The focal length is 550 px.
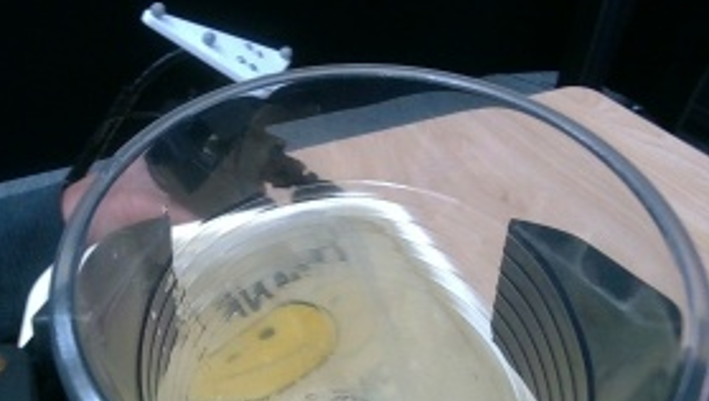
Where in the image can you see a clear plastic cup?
(379, 310)

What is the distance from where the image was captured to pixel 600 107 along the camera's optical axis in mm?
620

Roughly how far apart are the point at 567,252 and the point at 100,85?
1.091 metres

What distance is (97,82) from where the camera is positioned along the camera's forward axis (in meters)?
1.029

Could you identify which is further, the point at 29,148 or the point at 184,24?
the point at 29,148

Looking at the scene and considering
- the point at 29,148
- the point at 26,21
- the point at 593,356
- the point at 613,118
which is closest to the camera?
the point at 593,356

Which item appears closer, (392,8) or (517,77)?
(392,8)

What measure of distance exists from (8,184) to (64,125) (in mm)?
175

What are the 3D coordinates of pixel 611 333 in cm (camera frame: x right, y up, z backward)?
(4.2, -2.3, -9.7)

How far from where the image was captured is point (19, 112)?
99.0 centimetres

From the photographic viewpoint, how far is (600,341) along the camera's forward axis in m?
0.099

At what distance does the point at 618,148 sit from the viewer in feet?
1.836

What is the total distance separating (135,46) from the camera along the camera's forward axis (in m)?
1.026

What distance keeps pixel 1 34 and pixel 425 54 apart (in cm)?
89.8

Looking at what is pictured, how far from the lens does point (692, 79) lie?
1344mm

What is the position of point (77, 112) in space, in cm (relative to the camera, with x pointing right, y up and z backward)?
(-54.8, 17.5, -104.2)

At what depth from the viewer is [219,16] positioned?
1072mm

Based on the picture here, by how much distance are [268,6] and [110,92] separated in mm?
357
